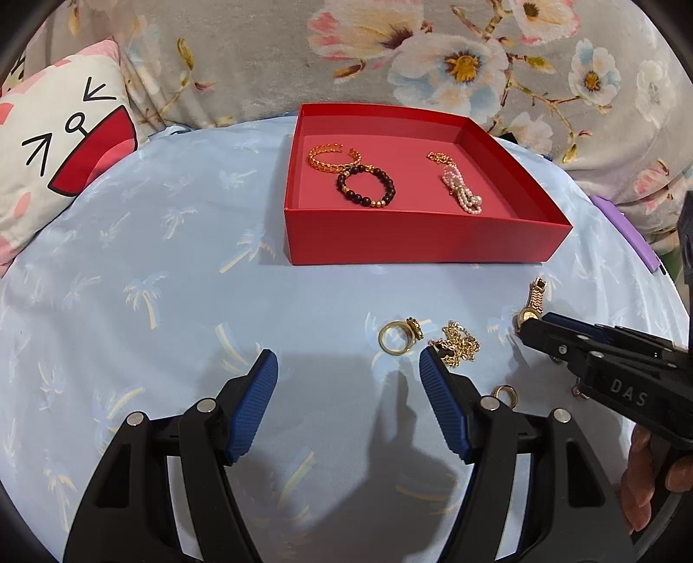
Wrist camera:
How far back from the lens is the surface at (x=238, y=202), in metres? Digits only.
0.231

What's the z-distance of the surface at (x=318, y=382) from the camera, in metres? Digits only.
0.129

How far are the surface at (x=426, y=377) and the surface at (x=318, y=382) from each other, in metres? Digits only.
0.055

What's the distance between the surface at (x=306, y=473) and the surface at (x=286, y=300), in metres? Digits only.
0.102

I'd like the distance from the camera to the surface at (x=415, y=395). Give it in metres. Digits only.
0.127

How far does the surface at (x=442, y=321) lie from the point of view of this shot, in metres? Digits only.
0.161

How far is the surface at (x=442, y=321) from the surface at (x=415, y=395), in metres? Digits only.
0.054

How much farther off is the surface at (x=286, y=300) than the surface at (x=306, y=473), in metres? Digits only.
0.066

